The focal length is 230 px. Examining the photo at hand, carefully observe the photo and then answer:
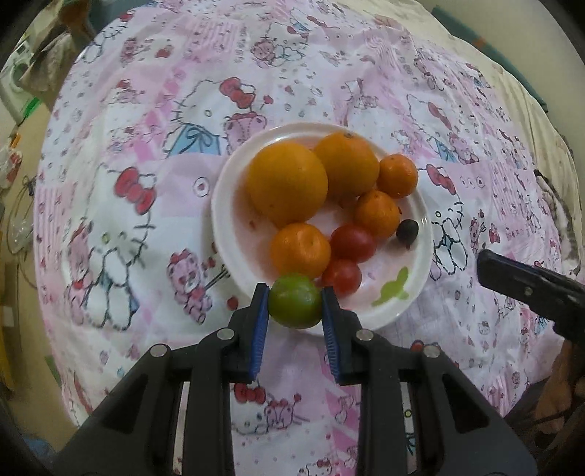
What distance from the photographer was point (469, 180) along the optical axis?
24.7 centimetres

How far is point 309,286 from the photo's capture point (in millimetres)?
117

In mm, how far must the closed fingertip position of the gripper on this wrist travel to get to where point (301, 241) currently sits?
37

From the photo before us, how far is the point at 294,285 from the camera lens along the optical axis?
0.115 meters

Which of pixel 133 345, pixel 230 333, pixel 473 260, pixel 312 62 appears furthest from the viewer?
pixel 312 62

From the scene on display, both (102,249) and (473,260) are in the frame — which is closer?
(102,249)

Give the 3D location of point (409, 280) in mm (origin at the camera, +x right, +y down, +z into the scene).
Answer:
(100, 39, 174)

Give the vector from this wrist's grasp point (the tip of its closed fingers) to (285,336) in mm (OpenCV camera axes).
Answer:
(-6, 40, 26)

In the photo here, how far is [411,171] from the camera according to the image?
18.2cm

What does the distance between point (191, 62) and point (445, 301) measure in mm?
429

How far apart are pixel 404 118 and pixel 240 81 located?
8.96 inches

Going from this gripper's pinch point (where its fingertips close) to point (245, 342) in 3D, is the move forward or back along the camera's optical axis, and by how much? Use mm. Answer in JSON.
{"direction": "back", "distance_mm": 54}

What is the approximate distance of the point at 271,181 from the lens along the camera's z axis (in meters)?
0.147

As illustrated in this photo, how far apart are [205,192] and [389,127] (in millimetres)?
232

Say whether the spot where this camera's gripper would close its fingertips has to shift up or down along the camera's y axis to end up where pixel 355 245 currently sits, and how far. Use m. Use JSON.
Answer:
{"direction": "up", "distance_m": 0.026}

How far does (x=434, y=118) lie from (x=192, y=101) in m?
0.350

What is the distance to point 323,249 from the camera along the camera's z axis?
15.6cm

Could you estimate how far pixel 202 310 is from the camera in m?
0.145

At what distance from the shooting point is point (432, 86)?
0.297 meters

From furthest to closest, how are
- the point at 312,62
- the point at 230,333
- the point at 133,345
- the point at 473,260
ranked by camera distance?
the point at 312,62 → the point at 473,260 → the point at 133,345 → the point at 230,333

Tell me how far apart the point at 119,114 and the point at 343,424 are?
369 mm

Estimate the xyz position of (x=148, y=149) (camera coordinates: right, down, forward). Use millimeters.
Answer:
(-135, -79, 166)

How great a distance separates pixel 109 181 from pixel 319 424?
264 mm

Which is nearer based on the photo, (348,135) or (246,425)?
(246,425)

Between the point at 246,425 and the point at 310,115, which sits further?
the point at 310,115

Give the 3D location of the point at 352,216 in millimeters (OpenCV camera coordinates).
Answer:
(54, -17, 203)

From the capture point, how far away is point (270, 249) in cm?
15.9
